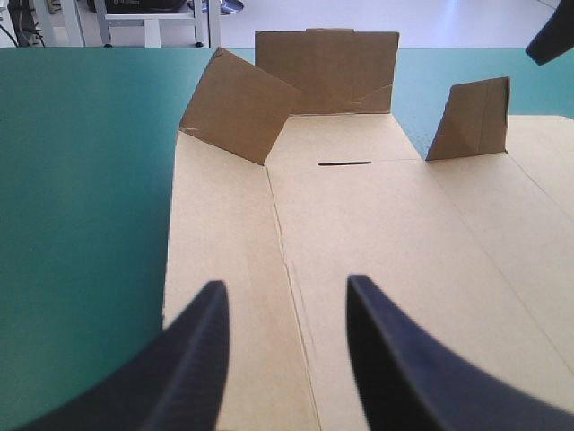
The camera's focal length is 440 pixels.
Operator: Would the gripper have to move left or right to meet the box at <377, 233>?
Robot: right
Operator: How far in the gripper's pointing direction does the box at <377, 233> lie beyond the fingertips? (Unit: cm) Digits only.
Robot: 26.3
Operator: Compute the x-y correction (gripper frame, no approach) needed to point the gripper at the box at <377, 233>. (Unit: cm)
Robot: right by 8.6; down by 10.6
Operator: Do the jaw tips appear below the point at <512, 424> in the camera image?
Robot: no
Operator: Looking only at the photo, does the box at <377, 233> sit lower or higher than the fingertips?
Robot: higher
